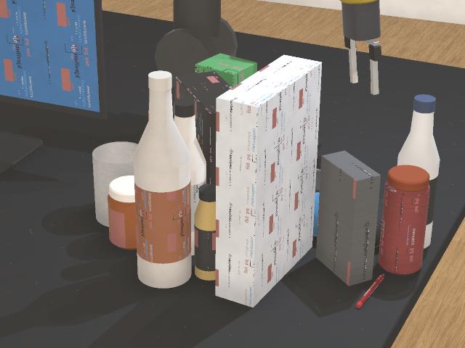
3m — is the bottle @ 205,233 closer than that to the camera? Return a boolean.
True
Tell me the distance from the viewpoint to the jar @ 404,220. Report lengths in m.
1.38m
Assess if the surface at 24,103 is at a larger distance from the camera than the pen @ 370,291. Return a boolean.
True
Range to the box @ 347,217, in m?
1.36m
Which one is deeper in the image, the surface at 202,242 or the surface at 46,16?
The surface at 46,16
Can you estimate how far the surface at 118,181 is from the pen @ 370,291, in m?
0.40m
